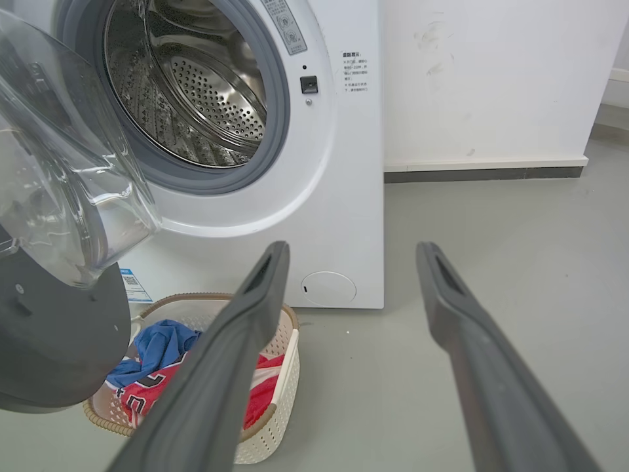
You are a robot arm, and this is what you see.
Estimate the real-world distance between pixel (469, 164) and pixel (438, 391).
765 mm.
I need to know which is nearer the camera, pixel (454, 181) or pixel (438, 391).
Pixel (438, 391).
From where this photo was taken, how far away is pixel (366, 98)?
415 mm.
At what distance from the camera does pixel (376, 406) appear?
561 mm.
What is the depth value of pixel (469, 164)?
1036 mm.
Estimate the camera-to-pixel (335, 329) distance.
700 mm.
